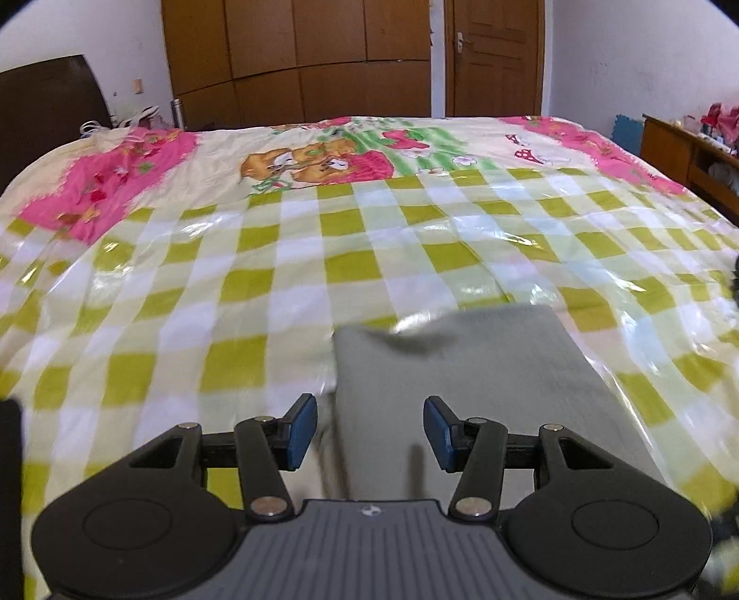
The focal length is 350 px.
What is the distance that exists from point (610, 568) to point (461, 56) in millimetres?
3023

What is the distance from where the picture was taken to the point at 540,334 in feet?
0.81

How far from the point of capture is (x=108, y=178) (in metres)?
0.65

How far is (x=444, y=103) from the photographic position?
2412mm

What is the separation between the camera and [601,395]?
7.88 inches

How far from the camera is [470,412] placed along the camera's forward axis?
0.637 feet

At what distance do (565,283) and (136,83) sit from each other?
210.9 centimetres

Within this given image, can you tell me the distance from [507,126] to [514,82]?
2130mm

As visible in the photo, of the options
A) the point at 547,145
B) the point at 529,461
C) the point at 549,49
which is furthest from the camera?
the point at 549,49

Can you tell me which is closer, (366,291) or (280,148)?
(366,291)

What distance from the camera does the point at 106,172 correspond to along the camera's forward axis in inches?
25.66

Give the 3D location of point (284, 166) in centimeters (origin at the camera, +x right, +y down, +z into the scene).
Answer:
(-17.6, -28.1, 67.7)

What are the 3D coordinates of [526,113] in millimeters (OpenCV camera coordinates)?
(1365, -1658, 2526)

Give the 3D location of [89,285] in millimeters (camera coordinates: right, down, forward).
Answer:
(-368, -27, 352)

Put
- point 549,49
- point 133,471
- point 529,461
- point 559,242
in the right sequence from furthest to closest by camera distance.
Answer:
point 549,49 > point 559,242 > point 529,461 > point 133,471

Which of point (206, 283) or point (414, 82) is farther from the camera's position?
point (414, 82)

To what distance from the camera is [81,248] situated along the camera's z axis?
457 millimetres

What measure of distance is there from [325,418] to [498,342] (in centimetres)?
13.3

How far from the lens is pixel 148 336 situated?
291 mm

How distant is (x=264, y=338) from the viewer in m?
0.28

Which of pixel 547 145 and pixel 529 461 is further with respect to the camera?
pixel 547 145

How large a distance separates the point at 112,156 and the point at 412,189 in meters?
0.79

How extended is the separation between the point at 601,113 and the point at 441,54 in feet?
4.21
